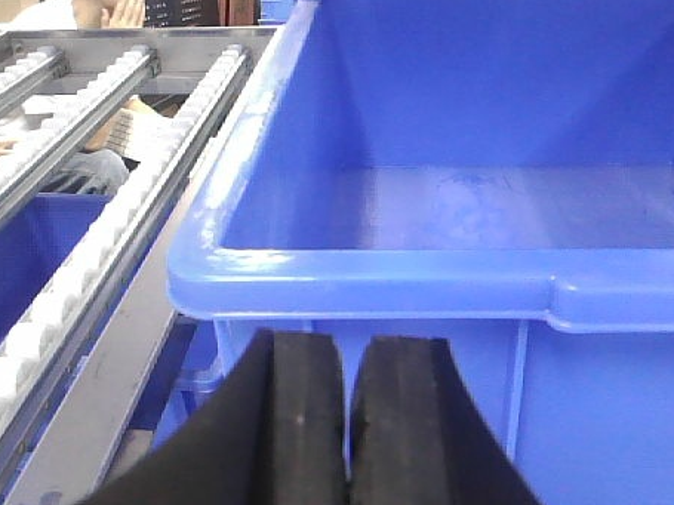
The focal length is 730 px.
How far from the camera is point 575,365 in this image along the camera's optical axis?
0.787ft

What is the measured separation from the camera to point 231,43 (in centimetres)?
114.8

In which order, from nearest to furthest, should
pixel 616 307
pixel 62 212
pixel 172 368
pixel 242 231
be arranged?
pixel 616 307
pixel 242 231
pixel 172 368
pixel 62 212

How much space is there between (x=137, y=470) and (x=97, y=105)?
945 millimetres

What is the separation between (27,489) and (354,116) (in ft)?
1.39

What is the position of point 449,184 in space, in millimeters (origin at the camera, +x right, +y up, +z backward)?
(100, 61, -652)

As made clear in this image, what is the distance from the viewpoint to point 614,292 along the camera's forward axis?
206 mm

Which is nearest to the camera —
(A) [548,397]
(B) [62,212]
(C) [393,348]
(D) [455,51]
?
(C) [393,348]

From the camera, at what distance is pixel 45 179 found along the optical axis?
813 mm

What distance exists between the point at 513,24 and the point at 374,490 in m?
0.59

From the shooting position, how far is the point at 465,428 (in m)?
0.09

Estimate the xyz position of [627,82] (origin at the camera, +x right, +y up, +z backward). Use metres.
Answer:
(0.251, 0.148, -0.634)

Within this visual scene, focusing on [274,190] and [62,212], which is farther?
[62,212]

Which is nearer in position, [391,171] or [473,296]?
[473,296]

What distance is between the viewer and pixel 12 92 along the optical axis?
3.392ft

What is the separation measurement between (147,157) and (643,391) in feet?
2.06

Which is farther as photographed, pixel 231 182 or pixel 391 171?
pixel 391 171

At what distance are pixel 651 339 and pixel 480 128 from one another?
0.46 m

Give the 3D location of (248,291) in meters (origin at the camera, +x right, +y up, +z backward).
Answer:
(-0.027, -0.012, -0.219)

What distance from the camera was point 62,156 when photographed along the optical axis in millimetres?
849

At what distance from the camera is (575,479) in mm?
272

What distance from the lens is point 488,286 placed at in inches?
8.41

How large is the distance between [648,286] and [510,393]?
0.206 feet
